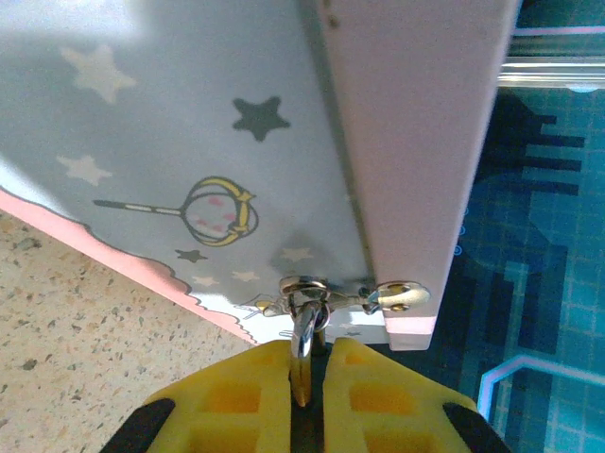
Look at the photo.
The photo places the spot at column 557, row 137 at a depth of 64.3 cm.
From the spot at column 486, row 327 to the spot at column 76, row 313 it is 63.2 cm.
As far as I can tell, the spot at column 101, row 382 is 13.3 cm from the camera.
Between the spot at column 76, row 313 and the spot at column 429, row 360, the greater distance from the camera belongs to the spot at column 429, row 360.
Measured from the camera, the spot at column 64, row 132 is 5.6 cm away.
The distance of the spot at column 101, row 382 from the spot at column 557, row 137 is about 76.1 cm.
